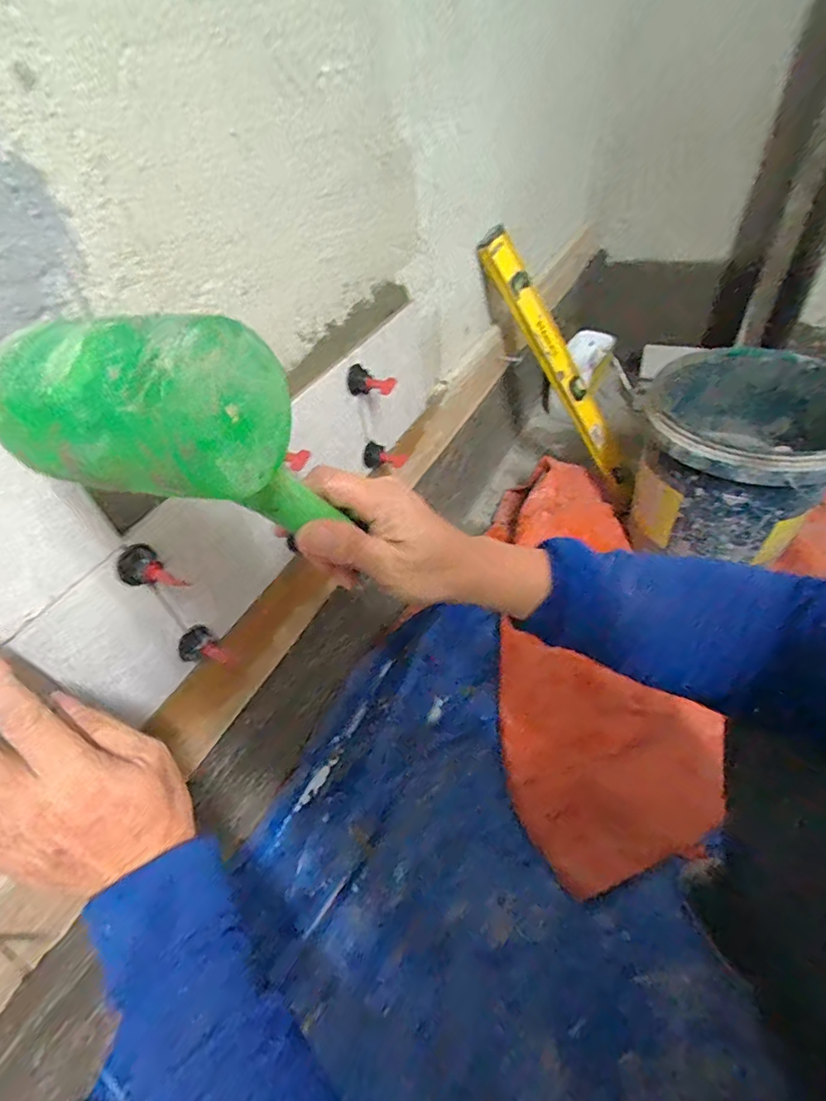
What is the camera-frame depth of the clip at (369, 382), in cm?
54.1
